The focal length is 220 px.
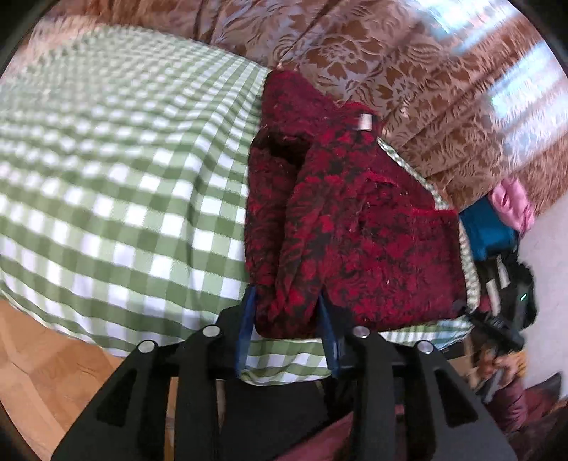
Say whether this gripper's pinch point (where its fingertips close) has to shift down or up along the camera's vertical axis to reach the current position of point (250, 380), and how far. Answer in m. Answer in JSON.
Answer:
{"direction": "down", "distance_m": 0.095}

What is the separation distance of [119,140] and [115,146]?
1.0 centimetres

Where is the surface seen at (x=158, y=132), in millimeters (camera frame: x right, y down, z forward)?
(-115, -96, 159)

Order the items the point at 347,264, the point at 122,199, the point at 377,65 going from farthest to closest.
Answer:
the point at 377,65
the point at 347,264
the point at 122,199

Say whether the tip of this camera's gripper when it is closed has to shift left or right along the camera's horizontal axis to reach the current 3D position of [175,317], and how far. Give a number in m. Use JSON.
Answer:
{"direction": "left", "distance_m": 0.068}

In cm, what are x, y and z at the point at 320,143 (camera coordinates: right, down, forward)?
(2.4, -6.2, 13.3)

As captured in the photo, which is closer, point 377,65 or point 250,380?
point 250,380

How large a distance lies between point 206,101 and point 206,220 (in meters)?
0.172

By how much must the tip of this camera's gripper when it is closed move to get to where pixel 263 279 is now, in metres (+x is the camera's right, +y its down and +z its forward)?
(-0.012, -0.008, 0.006)

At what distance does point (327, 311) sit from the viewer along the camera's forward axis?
0.094m

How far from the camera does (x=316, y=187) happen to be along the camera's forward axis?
0.409 ft

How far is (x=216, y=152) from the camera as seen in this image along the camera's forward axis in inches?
7.07

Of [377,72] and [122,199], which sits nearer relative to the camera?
[122,199]

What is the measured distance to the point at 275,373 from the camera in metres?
0.172

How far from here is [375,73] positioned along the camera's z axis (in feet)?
1.445

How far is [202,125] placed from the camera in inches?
7.11

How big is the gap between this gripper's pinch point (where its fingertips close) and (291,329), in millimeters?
26

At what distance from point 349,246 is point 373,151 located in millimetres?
97

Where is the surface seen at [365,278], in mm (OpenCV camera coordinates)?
(77, 38, 192)

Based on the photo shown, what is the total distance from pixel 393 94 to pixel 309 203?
1.916 ft

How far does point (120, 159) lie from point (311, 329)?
17.8 centimetres

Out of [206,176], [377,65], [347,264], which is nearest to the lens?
[206,176]

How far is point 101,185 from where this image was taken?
0.355ft

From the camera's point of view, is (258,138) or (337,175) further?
(258,138)

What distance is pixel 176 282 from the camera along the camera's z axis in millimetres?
123

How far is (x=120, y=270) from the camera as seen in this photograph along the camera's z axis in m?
0.105

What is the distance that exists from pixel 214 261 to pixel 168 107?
18.2 centimetres
